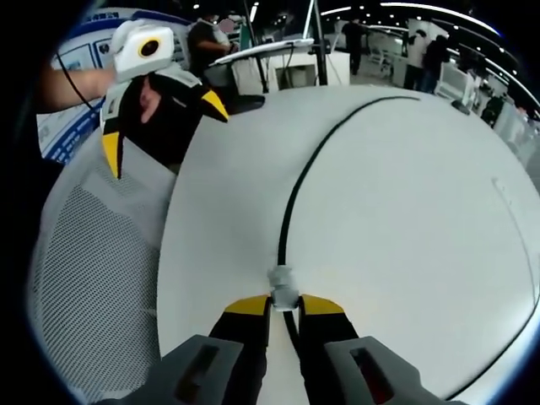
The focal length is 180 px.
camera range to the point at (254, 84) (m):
1.38
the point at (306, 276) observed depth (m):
0.14
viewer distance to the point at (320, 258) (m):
0.15
